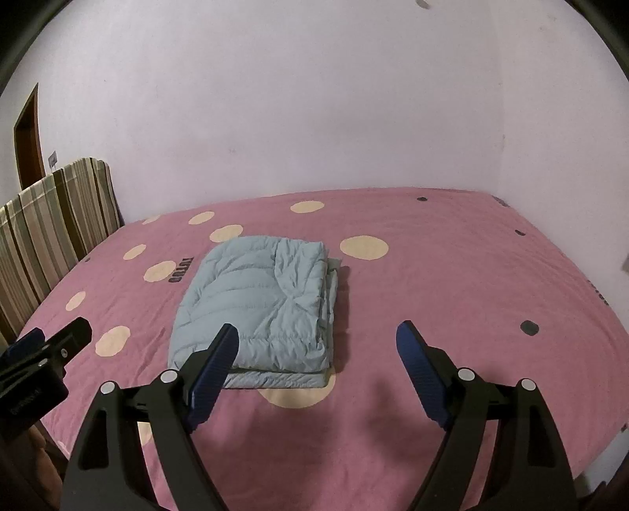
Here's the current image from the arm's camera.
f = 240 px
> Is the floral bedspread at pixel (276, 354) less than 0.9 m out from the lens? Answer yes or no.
There isn't a floral bedspread in this view.
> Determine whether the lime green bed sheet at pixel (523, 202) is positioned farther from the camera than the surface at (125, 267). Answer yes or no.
I can't see the lime green bed sheet here.
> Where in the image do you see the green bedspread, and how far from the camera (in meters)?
The camera can't see the green bedspread from here.
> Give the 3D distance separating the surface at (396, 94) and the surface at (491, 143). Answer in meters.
0.468 m
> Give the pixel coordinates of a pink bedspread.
(433, 295)
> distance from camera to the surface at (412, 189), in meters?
0.854 m
